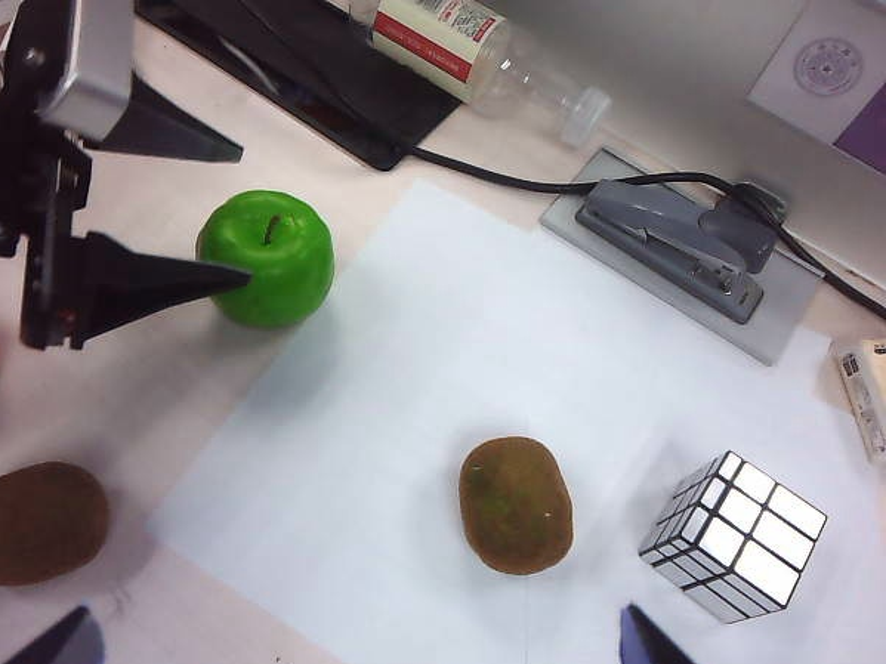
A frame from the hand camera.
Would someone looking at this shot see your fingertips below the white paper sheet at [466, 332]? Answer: yes
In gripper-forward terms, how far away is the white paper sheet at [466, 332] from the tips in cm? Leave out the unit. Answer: 32.2
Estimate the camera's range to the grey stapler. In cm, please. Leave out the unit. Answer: 43.6
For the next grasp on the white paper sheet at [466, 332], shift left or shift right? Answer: right
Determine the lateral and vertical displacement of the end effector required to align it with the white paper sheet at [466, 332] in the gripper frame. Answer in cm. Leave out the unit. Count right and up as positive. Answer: [3.2, -13.7]
